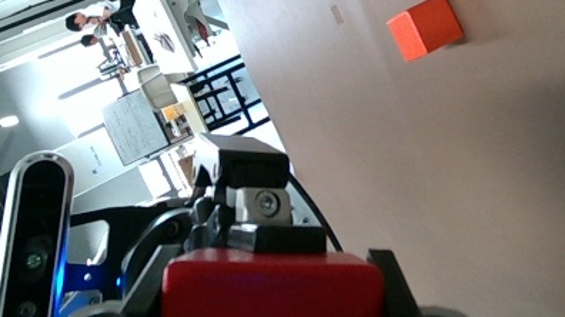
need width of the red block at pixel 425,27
That'd be about 6.5 centimetres.
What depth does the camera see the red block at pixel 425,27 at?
Roughly 55.1 centimetres from the viewpoint.
